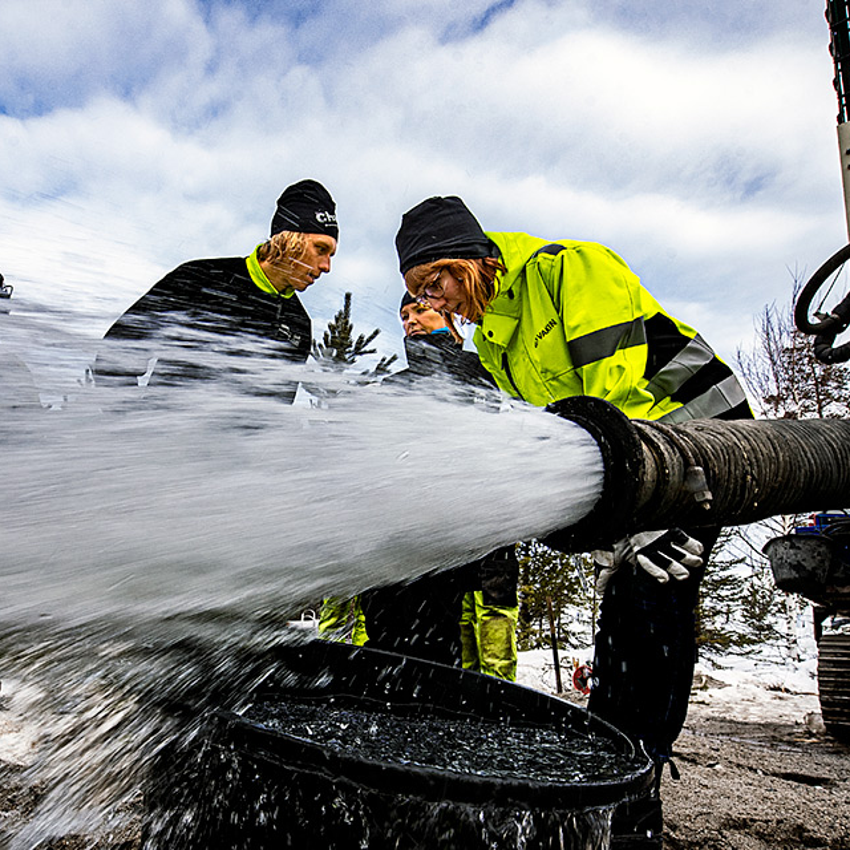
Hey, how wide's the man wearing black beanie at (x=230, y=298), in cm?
42.9 cm.
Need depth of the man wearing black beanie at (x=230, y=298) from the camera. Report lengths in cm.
237.4 cm.
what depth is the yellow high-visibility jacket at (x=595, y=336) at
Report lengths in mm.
1853 mm.
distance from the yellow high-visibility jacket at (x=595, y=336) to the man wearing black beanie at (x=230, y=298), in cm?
99.3 cm.
